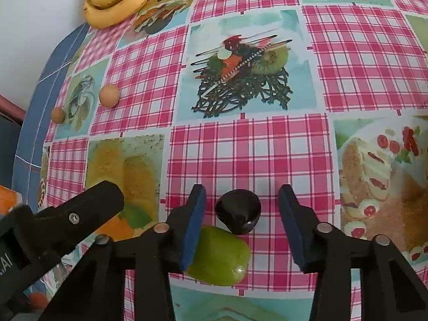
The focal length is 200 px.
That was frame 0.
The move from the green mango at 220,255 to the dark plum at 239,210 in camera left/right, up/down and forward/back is 1.0 cm right, 2.1 cm up and 1.6 cm forward.
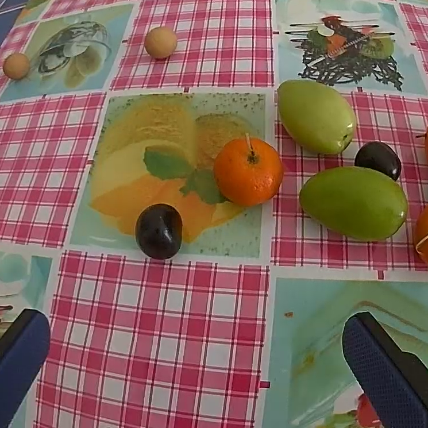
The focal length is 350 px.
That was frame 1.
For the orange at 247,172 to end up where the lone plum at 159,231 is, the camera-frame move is 4.5 cm left, 3.0 cm down and 0.1 cm forward.
